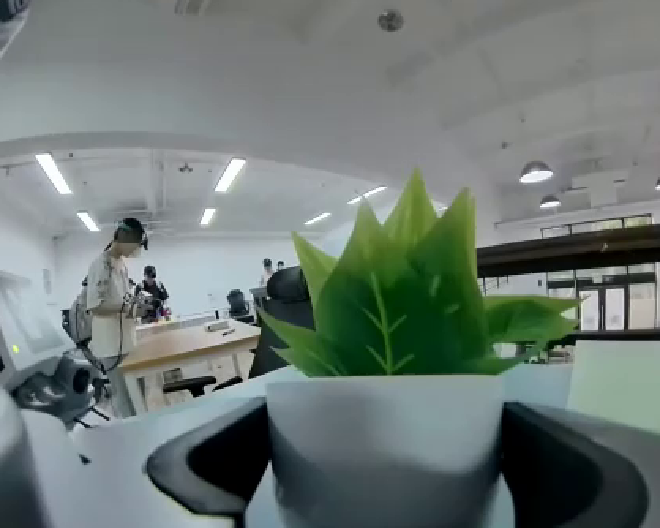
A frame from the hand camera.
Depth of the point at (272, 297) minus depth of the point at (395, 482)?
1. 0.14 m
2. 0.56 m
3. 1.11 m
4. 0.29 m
3.
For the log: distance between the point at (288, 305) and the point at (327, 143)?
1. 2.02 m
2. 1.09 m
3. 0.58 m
1.
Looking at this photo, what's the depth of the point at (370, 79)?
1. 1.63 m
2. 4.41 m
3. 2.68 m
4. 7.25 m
3.
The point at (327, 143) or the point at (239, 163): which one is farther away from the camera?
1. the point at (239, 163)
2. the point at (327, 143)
1.
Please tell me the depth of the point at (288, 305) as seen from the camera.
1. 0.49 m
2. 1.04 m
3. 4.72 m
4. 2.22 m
2.
